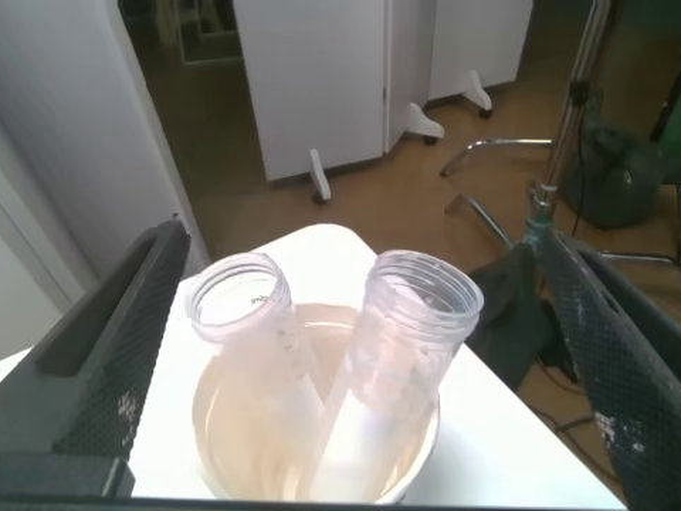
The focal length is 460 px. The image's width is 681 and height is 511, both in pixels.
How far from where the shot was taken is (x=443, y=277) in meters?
0.128

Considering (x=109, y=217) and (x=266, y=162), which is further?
(x=266, y=162)

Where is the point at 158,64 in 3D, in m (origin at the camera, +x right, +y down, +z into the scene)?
(-0.881, -0.922, 2.193)

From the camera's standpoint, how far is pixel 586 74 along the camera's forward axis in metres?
0.767

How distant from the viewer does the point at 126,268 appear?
10.1cm

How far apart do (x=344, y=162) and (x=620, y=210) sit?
812mm

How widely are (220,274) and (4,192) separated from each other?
694mm

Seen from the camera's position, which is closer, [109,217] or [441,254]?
[109,217]

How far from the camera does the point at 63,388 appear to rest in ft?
0.239

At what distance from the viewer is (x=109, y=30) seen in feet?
2.392

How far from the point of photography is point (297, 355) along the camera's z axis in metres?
0.148

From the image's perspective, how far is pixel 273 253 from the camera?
12.20 inches

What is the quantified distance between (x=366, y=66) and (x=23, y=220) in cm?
95.7

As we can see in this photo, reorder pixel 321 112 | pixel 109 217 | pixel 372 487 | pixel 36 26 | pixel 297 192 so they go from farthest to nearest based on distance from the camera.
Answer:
pixel 297 192
pixel 321 112
pixel 109 217
pixel 36 26
pixel 372 487

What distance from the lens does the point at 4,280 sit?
787mm

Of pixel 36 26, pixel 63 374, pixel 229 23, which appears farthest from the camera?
pixel 229 23

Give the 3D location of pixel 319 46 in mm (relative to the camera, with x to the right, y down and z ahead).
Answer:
(-56, -562, 1239)

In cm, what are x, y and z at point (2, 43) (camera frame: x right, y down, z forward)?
(-53.1, -33.3, 70.1)

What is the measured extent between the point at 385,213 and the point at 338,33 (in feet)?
1.697

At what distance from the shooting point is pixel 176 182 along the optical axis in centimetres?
96.8

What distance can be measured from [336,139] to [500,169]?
0.545 metres

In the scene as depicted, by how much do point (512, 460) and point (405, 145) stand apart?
1.523 m

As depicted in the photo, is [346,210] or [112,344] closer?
[112,344]
